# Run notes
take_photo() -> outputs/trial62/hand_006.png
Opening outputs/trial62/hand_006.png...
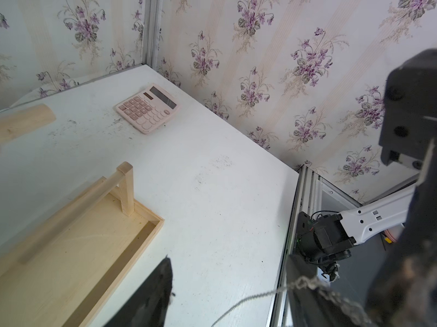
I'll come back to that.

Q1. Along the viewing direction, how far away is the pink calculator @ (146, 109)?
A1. 55.8 centimeters

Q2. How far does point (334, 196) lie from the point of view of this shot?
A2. 66.7 centimeters

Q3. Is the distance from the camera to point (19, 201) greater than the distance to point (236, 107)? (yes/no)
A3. no

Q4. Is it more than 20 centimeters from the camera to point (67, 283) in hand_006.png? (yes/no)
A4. yes

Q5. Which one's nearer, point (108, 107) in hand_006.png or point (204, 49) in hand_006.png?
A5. point (108, 107) in hand_006.png

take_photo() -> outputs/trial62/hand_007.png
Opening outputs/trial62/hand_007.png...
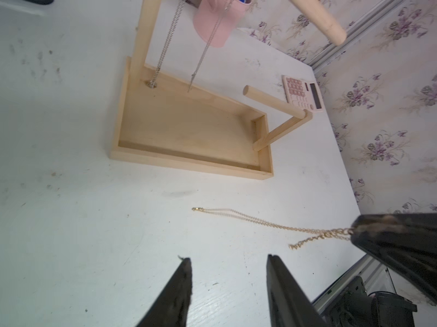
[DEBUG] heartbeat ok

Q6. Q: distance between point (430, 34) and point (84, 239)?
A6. 96.5 centimeters

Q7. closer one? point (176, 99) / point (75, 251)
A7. point (75, 251)

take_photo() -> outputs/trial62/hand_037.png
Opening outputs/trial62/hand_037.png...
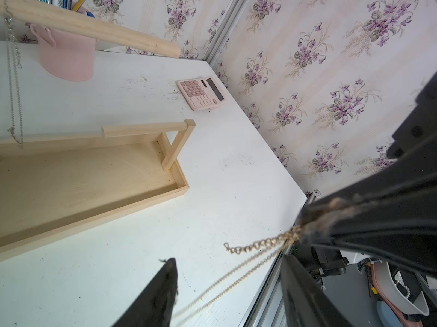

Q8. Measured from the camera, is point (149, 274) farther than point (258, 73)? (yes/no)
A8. no

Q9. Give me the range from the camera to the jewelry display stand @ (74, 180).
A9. 33.8 centimeters

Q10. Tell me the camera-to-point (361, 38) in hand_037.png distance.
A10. 52.2 centimeters

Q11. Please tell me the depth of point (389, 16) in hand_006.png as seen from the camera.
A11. 39.7 centimeters

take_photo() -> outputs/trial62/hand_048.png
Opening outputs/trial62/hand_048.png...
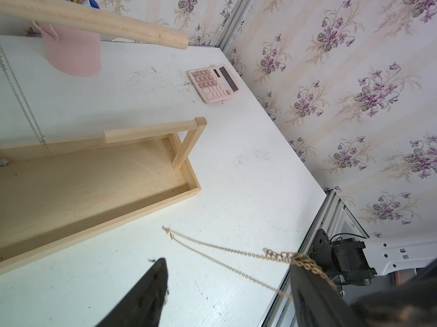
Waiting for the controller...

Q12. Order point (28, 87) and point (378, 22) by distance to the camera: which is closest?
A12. point (28, 87)

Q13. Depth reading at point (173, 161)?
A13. 41.0 centimeters

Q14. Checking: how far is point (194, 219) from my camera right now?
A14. 38.8 centimeters

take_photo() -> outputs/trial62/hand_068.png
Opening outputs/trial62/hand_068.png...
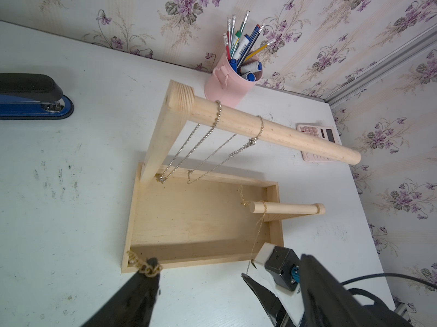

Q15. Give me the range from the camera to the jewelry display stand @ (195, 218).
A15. 35.6 centimeters

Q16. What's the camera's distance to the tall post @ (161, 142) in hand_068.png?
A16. 16.5 centimeters

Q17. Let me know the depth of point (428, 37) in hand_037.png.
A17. 43.9 centimeters

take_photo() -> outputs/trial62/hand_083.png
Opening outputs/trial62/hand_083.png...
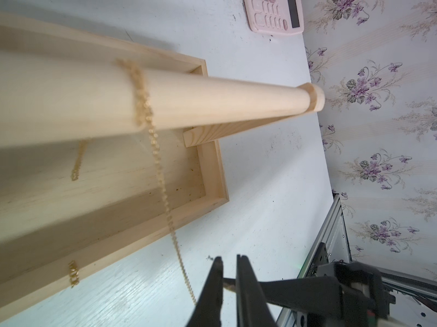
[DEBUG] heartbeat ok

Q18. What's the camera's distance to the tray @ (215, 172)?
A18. 21.5 centimeters

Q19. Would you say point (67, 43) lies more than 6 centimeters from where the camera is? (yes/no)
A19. yes

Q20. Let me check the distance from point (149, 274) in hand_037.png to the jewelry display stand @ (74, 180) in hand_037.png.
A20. 20.0 centimeters

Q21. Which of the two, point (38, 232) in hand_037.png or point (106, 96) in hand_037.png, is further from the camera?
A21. point (106, 96) in hand_037.png

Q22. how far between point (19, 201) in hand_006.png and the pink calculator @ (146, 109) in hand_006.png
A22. 32.5 centimeters

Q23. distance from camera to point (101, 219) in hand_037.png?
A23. 30.7 centimeters

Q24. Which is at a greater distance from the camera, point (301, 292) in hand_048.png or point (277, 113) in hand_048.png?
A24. point (277, 113) in hand_048.png

